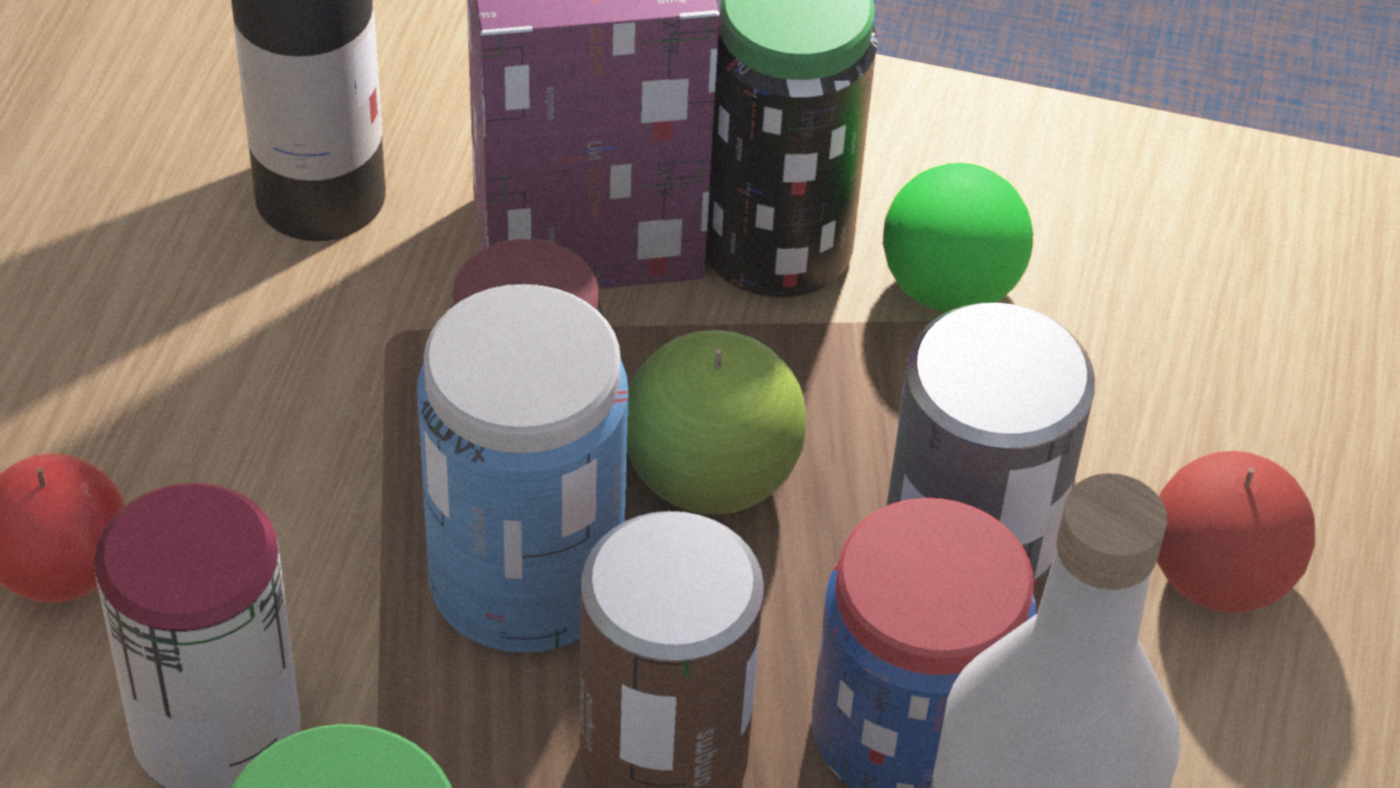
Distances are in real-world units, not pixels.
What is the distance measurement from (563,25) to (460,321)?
0.150 meters

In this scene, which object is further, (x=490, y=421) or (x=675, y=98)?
(x=675, y=98)

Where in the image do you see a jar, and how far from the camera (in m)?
(788, 141), 1.201 m

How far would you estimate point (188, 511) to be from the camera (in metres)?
1.044

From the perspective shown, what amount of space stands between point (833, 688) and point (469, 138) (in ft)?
1.249

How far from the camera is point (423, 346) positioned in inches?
49.49

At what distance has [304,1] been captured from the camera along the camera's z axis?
1187 mm

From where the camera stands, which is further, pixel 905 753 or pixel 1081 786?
pixel 905 753

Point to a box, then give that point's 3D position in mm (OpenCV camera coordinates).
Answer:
(596, 130), at (-44, -111, 1205)

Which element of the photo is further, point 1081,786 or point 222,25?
point 222,25

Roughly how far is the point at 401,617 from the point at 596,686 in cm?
14.2

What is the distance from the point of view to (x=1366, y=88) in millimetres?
2291

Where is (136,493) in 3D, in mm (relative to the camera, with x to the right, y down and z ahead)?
(-237, 42, 1201)

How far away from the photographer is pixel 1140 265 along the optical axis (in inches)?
51.38

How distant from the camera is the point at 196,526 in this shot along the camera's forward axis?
1.040 meters

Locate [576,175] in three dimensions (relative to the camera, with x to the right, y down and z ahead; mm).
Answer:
(-53, -93, 1224)

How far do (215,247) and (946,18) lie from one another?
3.743 feet

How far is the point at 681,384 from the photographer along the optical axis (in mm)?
1159

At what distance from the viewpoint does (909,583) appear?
3.457 feet
